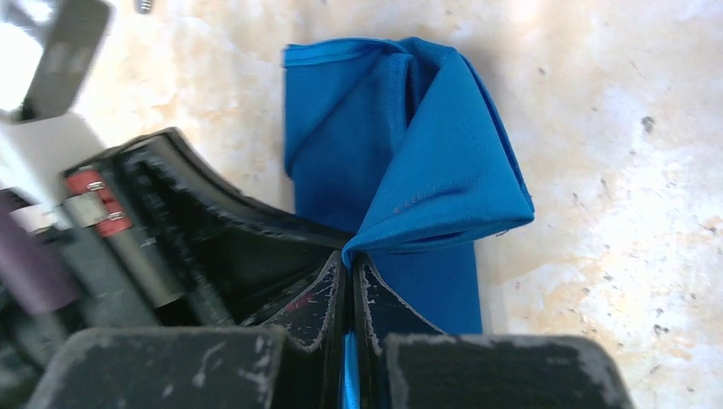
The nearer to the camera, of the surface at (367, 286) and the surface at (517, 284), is the surface at (367, 286).
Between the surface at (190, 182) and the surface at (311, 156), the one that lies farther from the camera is the surface at (311, 156).
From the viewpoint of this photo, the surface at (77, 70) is 122 millimeters away.
